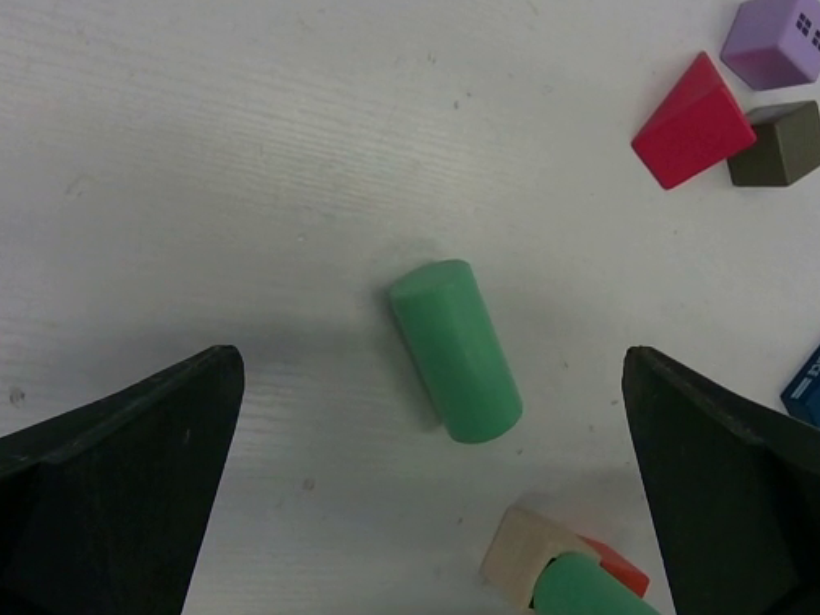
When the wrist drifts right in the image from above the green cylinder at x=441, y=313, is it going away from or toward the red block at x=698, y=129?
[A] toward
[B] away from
[A]
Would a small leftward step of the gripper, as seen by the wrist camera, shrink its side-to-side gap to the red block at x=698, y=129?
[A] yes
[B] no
[B]
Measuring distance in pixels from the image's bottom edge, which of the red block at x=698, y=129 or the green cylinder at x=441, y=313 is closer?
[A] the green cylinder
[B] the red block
[A]
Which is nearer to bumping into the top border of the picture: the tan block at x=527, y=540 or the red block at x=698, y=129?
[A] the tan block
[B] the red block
[B]
